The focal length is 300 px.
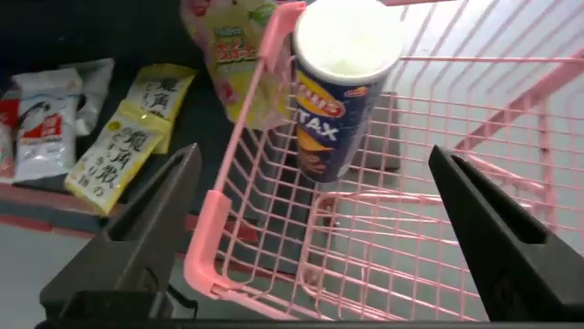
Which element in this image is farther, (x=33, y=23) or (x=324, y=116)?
(x=33, y=23)

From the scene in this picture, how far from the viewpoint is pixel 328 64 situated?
0.181 meters

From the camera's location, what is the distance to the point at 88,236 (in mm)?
1007

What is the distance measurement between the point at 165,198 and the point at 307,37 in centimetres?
14.5

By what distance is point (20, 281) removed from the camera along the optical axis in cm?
106.4

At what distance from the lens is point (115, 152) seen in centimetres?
53.2

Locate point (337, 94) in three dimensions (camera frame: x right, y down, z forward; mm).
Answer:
(30, -47, 195)

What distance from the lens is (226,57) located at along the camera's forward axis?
434 mm

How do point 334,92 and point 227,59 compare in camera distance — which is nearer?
point 334,92

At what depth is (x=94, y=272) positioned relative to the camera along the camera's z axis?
6.6cm

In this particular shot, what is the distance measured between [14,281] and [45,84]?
2.942ft

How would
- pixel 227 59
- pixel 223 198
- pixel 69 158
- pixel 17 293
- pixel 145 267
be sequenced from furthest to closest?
pixel 17 293
pixel 69 158
pixel 227 59
pixel 223 198
pixel 145 267

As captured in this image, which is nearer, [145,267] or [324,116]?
[145,267]

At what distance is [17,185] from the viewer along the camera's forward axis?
0.586m

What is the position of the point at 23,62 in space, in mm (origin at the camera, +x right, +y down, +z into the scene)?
(-633, -248, 707)

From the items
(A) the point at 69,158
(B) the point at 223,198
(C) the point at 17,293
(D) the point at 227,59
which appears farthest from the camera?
(C) the point at 17,293

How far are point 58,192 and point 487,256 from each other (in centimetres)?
67.8

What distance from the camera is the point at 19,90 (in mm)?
661

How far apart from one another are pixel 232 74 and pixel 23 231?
120.3 cm

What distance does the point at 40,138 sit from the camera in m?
0.564

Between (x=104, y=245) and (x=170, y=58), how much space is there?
23.58 inches

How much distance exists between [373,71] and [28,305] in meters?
1.384

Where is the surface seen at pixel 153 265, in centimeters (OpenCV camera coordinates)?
(-3.6, 2.6, 8.0)
